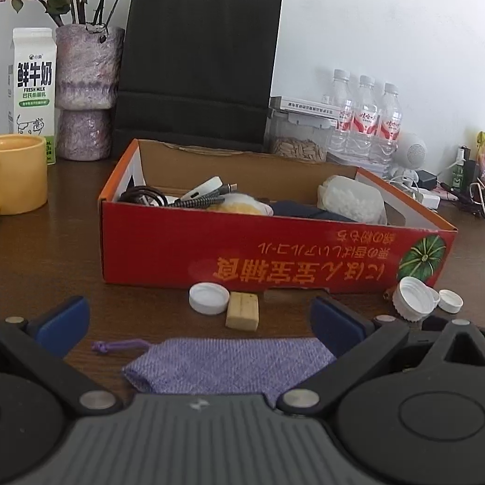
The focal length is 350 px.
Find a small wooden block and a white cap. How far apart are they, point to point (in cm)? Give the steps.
Small wooden block: at (242, 316), depth ≈ 23.1 cm
White cap: at (208, 297), depth ≈ 25.0 cm
Offset in the image plane ≈ 2.5 cm
Depth offset = 25.0 - 23.1 = 1.9 cm
Total distance = sqrt(offset in the image plane^2 + depth offset^2) = sqrt(2.5^2 + 1.9^2) = 3.1 cm
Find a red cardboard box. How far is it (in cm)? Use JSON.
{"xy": [149, 245], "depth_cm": 25.3}
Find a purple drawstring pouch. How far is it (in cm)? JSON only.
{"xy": [206, 367], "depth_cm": 17.8}
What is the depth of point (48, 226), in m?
0.347
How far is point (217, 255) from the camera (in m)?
0.259
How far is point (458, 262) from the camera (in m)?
0.376
